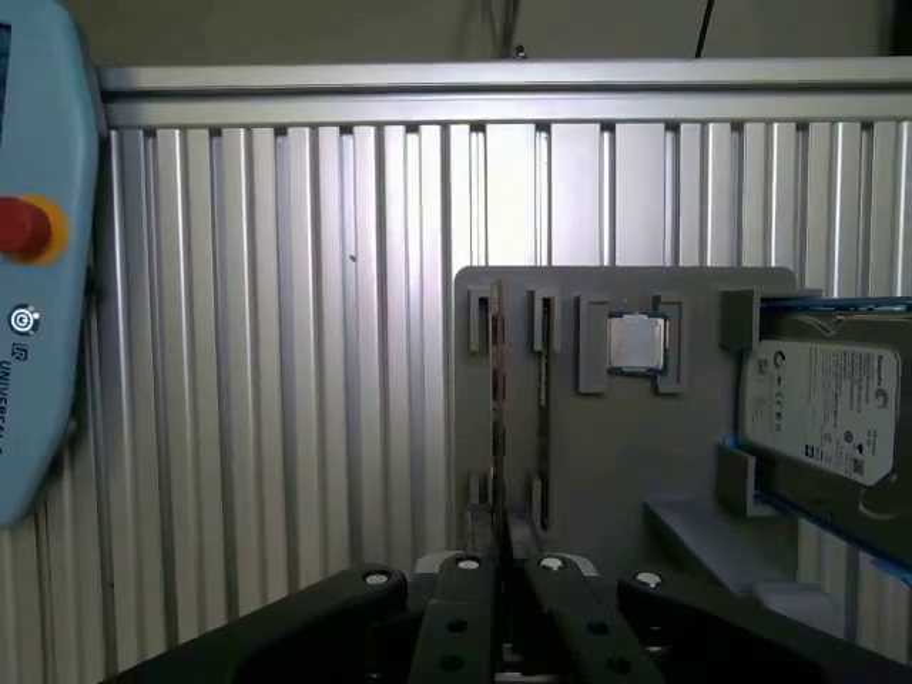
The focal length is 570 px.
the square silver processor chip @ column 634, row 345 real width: 3 centimetres
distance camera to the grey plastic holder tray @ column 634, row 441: 34 centimetres
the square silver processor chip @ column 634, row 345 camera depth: 33 centimetres
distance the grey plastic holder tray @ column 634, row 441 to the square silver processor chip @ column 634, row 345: 6 centimetres
